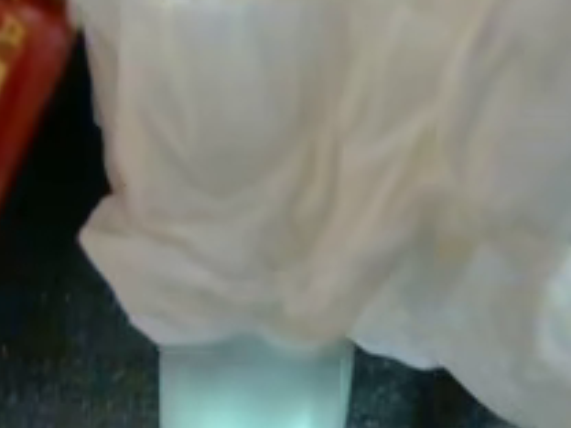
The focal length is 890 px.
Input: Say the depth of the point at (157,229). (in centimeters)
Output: About 8.6 cm.
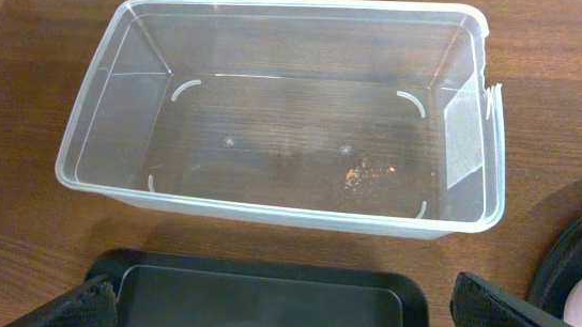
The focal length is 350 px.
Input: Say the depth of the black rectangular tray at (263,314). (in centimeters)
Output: About 29.2 cm.
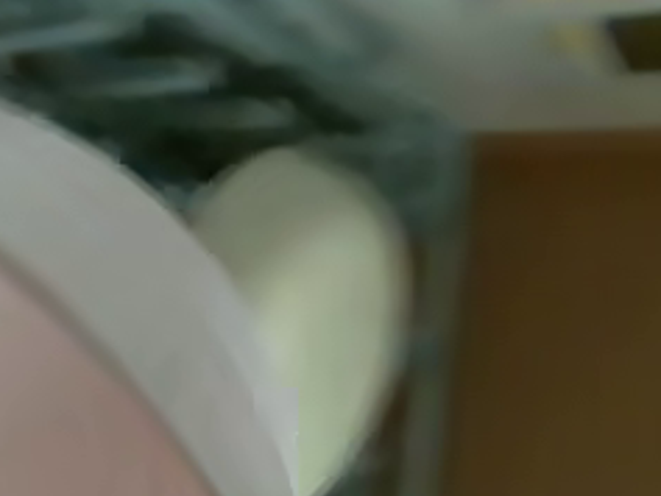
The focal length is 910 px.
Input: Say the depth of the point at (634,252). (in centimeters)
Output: About 67.9 cm.
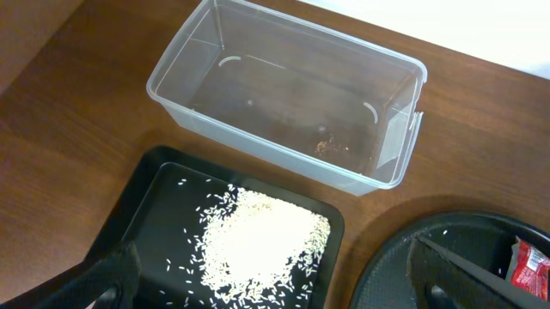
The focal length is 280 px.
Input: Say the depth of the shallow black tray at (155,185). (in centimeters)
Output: About 38.4 cm.
